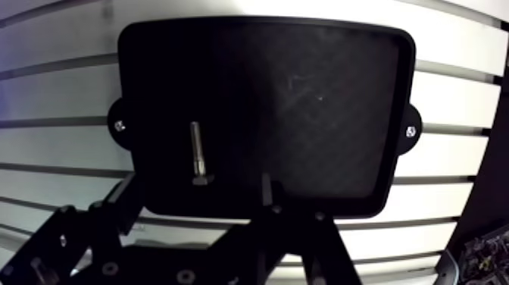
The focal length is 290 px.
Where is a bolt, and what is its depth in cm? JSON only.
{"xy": [198, 155], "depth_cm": 20.8}
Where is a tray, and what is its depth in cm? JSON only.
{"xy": [302, 98], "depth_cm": 19.7}
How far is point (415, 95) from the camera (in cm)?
19.4
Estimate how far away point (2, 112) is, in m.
0.212
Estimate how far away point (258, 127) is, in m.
0.207
